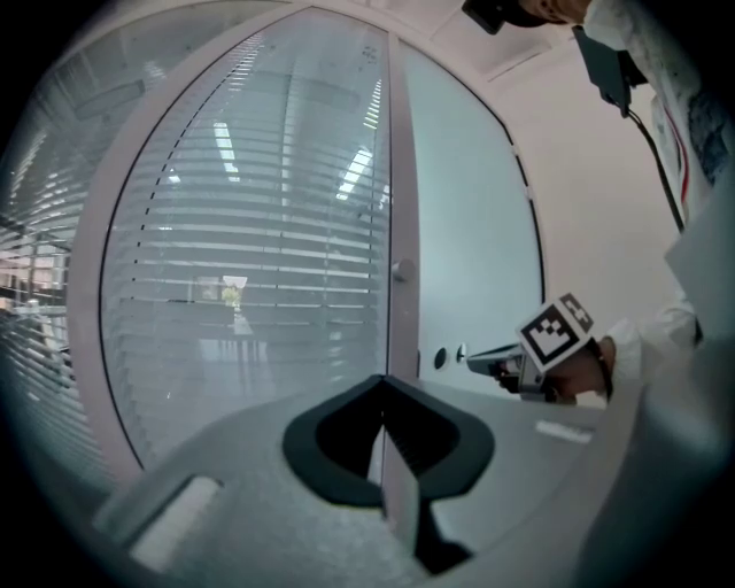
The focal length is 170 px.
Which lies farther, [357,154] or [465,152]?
[465,152]

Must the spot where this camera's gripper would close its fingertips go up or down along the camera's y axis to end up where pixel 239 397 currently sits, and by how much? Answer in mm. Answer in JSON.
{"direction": "down", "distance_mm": 71}

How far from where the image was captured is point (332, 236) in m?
0.21

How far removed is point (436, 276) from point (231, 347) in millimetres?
325

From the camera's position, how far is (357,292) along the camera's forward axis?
21.8 centimetres

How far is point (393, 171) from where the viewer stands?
241 mm

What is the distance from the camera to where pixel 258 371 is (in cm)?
16.5

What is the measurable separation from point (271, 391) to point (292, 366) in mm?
40

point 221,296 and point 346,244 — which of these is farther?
point 346,244

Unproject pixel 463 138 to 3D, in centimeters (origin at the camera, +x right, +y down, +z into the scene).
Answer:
(28.2, -47.8, 40.3)

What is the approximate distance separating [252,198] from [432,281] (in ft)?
0.98

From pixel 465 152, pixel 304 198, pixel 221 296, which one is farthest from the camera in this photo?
pixel 465 152

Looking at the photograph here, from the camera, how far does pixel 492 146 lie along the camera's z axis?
514mm

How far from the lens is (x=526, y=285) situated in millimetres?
531

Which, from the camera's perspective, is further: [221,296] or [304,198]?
[304,198]

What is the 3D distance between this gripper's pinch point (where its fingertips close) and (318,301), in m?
0.12

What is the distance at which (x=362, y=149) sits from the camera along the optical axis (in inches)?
8.87

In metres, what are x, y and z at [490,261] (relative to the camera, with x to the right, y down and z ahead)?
(0.306, -0.076, 0.400)

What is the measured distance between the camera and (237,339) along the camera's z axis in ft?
0.51

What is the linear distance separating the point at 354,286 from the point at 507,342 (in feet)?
1.65

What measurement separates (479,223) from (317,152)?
0.40 meters

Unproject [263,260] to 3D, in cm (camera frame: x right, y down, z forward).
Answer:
(-12.2, -3.4, 17.2)

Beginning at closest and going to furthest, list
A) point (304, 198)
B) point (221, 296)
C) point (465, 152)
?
1. point (221, 296)
2. point (304, 198)
3. point (465, 152)

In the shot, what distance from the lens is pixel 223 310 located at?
15.1 centimetres

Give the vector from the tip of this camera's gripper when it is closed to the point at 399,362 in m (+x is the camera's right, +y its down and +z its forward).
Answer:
(0.028, 0.047, 0.120)

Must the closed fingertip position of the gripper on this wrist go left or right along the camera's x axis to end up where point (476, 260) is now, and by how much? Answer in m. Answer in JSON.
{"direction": "right", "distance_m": 0.231}

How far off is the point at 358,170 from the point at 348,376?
0.29 meters
